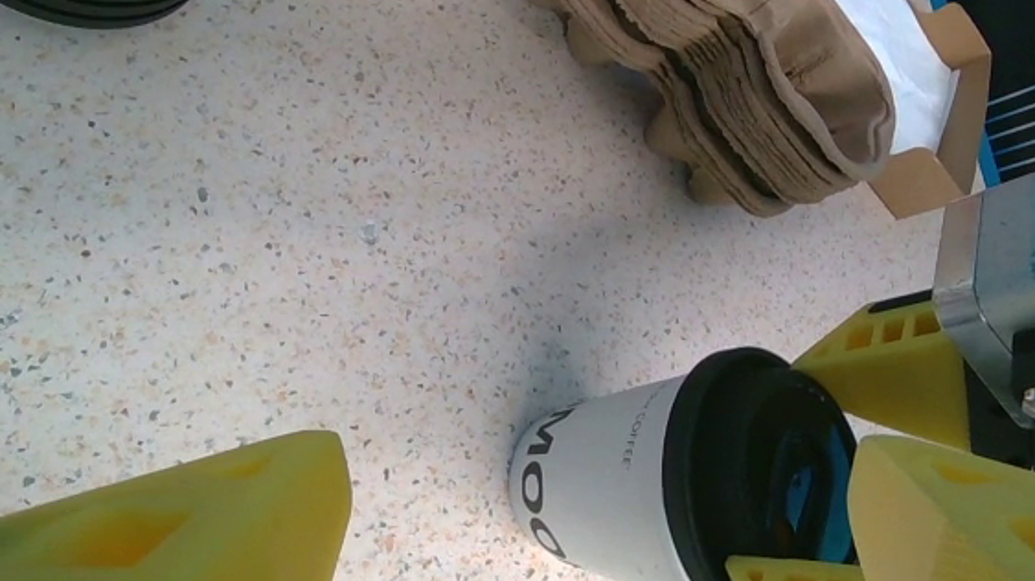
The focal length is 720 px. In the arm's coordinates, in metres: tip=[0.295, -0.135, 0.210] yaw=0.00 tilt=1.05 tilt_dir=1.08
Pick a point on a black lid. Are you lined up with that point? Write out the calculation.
Black lid: at (758, 456)
Where the gripper would land, going straight down: (220, 489)
Gap right in the picture ≈ 0.119 m
Gap up in the picture ≈ 0.010 m
Picture right, in the arm's axes = (cos(yaw), sin(yaw)) = (cos(0.00), sin(0.00)) = (1.000, 0.000)
Picture up, in the arm's axes = (-sin(yaw), cos(yaw)) = (0.000, 1.000)
Move = gap right × picture right + gap up × picture up = 0.119 × (1.000, 0.000) + 0.010 × (0.000, 1.000) = (0.119, 0.010) m
Goal = tip + move = (0.295, -0.135) + (0.119, 0.010) = (0.414, -0.125) m
Distance to move = √(0.119² + 0.010²) = 0.119 m
Lined up (within 0.02 m)? 0.119 ≥ 0.02, so no
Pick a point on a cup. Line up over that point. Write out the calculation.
Cup: at (644, 484)
Where the gripper would land, going straight down: (220, 489)
Gap right in the picture ≈ 0.102 m
Gap up in the picture ≈ 0.003 m
Picture right, in the arm's axes = (cos(yaw), sin(yaw)) = (cos(0.00), sin(0.00)) = (1.000, 0.000)
Picture up, in the arm's axes = (-sin(yaw), cos(yaw)) = (0.000, 1.000)
Move = gap right × picture right + gap up × picture up = 0.102 × (1.000, 0.000) + 0.003 × (0.000, 1.000) = (0.102, 0.003) m
Goal = tip + move = (0.295, -0.135) + (0.102, 0.003) = (0.397, -0.132) m
Distance to move = √(0.102² + 0.003²) = 0.102 m
Already lined up (within 0.02 m)? 0.102 ≥ 0.02, so no
